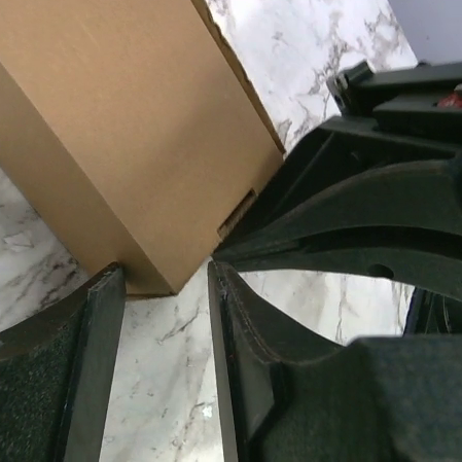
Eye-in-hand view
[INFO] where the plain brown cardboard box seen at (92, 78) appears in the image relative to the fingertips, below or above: above
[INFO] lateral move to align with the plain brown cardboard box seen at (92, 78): left by 2 cm
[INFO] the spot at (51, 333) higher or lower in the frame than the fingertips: lower
